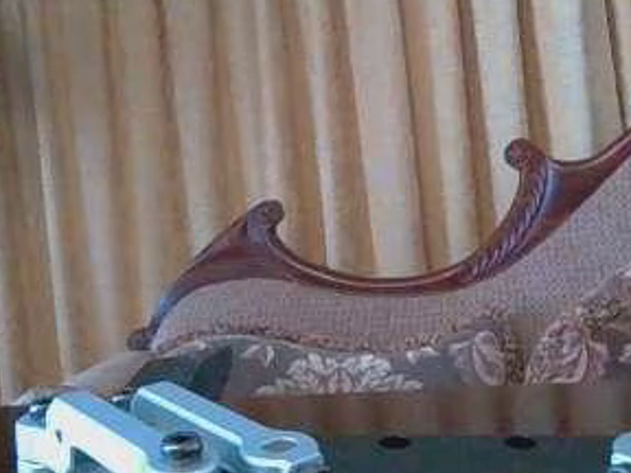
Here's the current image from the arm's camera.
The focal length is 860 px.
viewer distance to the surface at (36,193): 2.63 m
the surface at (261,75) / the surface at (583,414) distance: 2.00 m
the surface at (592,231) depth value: 1.65 m
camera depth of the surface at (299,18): 2.34 m
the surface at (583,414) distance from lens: 0.49 m
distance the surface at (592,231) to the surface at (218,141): 1.18 m
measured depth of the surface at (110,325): 2.63 m
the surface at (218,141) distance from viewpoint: 2.47 m
